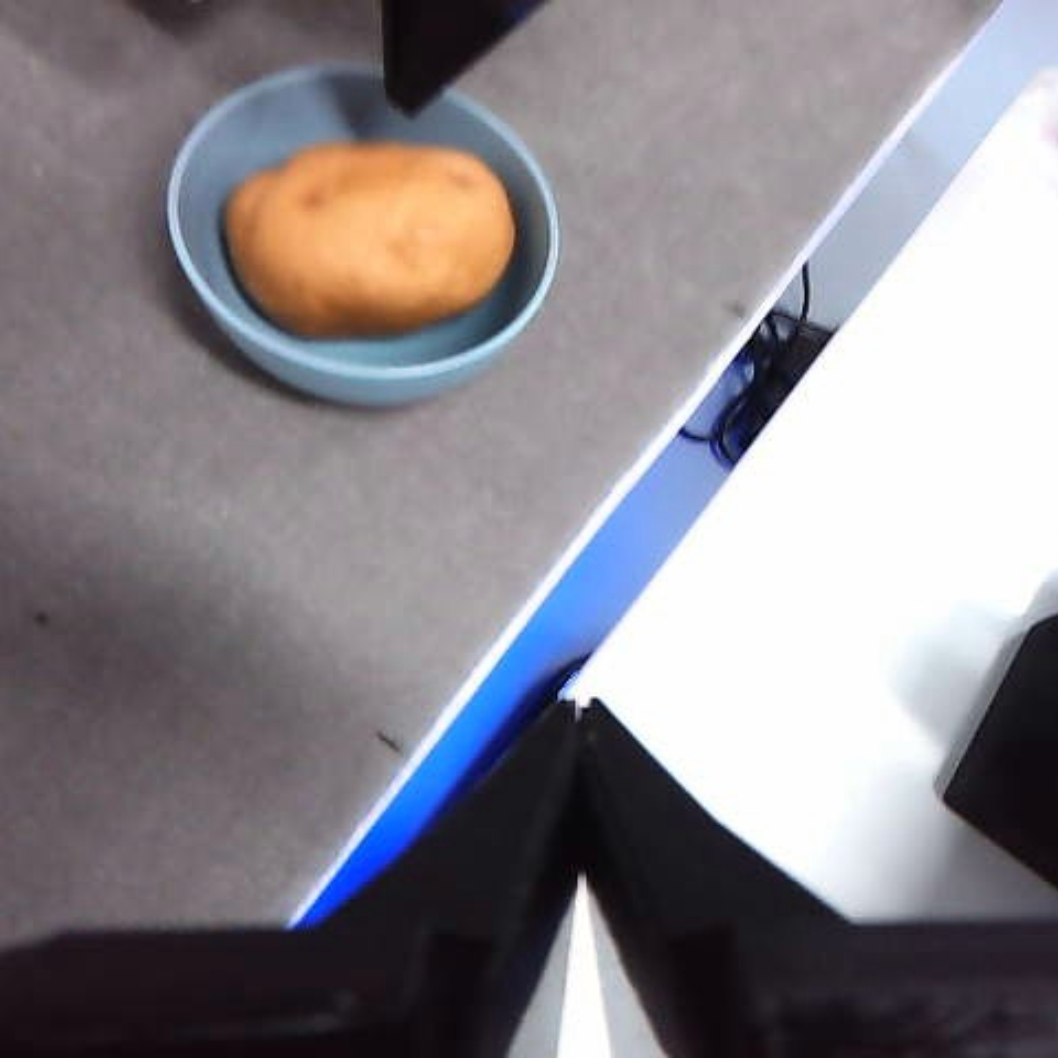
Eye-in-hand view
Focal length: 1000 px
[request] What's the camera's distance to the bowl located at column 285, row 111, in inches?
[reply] Roughly 13.3 inches from the viewpoint.
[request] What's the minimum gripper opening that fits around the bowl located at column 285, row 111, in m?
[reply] Best guess: 0.122 metres.
